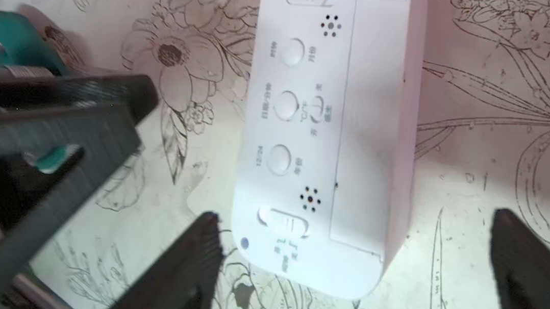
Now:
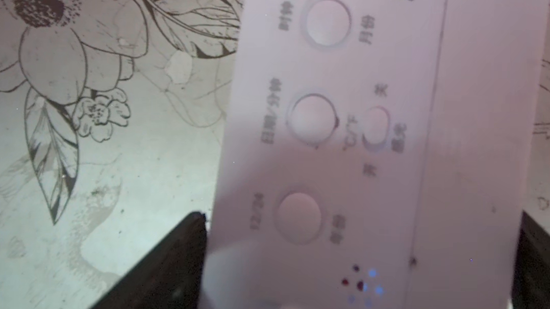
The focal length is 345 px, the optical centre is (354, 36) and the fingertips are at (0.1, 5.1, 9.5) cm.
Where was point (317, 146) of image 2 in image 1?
[287, 120]
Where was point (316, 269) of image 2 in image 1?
[287, 189]
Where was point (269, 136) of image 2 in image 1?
[265, 114]
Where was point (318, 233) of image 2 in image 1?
[287, 168]
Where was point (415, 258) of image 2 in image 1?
[337, 183]
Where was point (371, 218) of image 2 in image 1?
[314, 160]
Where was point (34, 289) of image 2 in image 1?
[163, 224]
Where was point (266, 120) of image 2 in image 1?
[264, 106]
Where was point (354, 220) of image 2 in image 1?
[306, 161]
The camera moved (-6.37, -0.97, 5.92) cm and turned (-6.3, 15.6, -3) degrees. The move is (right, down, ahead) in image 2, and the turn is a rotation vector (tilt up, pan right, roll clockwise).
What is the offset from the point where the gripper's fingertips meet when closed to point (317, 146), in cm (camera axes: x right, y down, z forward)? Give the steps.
Match in image 1: (287, 120)
Lens distortion: small
Corrected for the turn = (287, 120) rotated by (6.3, -15.6, 3) degrees = (180, 80)
Shift in x = 180 - 317 = -137 px
Pixels from centre = 180 - 354 = -174 px
Depth = (focal length · move right - pixels from centre · move ahead) / shift = (345 · (-6.37) - (-174) · 5.92) / (-137) = (-2197.65 - (-1030.08)) / (-137) = -1167.57 / (-137) = 8.5 cm
Right of the camera ≈ -0.9 cm
Down from the camera ≈ 2.5 cm
Offset = (right, down, depth) - fingertips = (-0.9, 2.5, 8.5) - (0.1, 5.1, 9.5) = (-1.0, -2.6, -1.0) cm
Is that point where the fingertips would close? no
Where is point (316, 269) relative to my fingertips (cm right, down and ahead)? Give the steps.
Match in image 1: (287, 189)
Lens distortion: small
Corrected for the turn = (287, 189) rotated by (6.3, -15.6, 3) degrees = (179, 151)
Shift in x = 179 - 316 = -137 px
Pixels from centre = 179 - 354 = -175 px
Depth = (focal length · move right - pixels from centre · move ahead) / shift = (345 · (-6.37) - (-175) · 5.92) / (-137) = (-2197.65 - (-1036)) / (-137) = -1161.65 / (-137) = 8.5 cm
Right of the camera ≈ -0.9 cm
Down from the camera ≈ 5.4 cm
Offset = (right, down, depth) - fingertips = (-0.9, 5.4, 8.5) - (0.1, 5.1, 9.5) = (-1.0, 0.3, -1.0) cm
Is that point where the fingertips would close? yes
